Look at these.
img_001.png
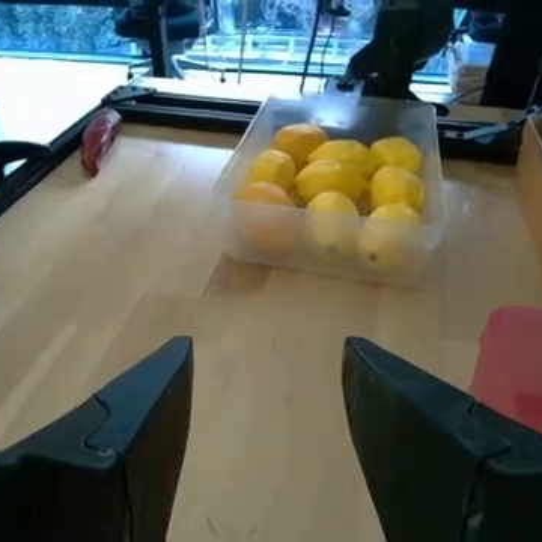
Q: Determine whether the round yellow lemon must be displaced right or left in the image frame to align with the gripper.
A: left
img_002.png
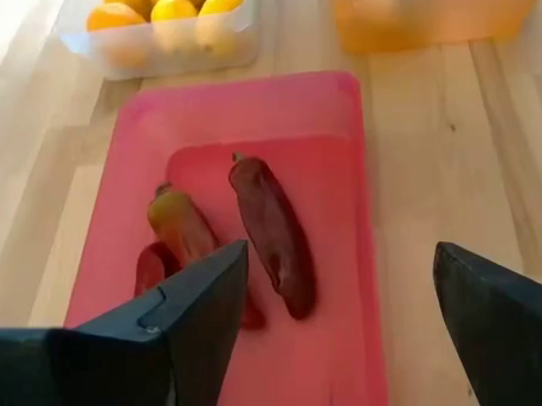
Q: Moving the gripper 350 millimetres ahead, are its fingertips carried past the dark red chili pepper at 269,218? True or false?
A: true
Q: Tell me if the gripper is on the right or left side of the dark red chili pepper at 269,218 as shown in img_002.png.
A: right
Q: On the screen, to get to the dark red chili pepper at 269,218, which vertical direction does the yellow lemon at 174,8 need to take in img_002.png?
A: down
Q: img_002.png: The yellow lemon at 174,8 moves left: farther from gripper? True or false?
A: true
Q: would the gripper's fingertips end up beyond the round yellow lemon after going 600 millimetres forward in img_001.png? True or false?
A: true
